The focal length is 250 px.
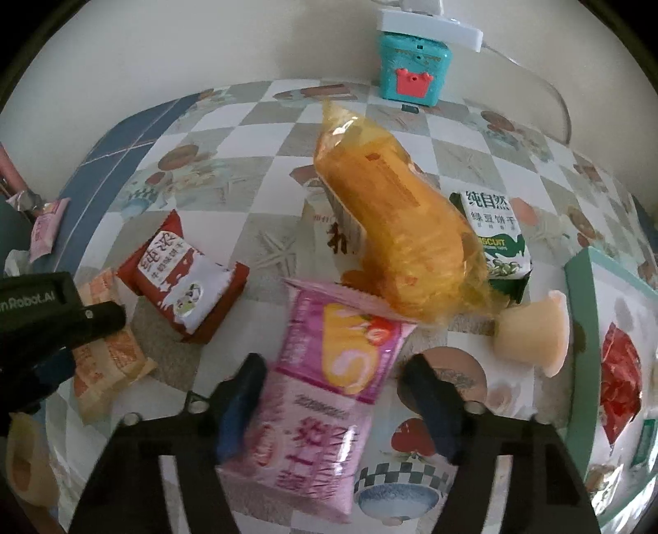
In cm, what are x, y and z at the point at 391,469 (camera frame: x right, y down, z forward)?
(2.9, 8.9, 10.0)

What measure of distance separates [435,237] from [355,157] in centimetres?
4.5

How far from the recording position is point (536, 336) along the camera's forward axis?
9.5 centimetres

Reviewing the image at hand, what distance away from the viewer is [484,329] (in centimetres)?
12.8

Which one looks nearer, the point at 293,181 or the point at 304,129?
the point at 293,181

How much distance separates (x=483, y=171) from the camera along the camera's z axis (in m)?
0.181

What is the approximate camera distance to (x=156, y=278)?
11.6 cm

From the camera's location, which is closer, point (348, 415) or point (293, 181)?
point (348, 415)

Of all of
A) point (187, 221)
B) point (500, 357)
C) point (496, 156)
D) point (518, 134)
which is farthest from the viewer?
point (518, 134)

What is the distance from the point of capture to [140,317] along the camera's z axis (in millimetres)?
132

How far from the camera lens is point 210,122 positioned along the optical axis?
22.3 cm

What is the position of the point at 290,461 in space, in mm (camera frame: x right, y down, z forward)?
(-16, 66, 80)

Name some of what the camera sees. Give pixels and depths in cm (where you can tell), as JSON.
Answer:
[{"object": "green biscuit packet", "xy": [498, 242], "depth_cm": 12.1}, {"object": "beige packet", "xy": [107, 362]}, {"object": "checked tablecloth", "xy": [267, 136], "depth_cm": 20.1}, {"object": "teal-rimmed box", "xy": [583, 328]}, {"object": "jelly cup", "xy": [530, 336], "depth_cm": 9.7}, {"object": "teal toy box", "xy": [411, 69]}]

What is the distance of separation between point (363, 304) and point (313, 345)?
2.5 cm

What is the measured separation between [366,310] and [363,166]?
5.6 cm

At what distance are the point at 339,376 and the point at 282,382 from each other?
0.022 metres

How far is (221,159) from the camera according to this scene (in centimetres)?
18.9

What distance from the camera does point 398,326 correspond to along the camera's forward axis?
0.320 feet
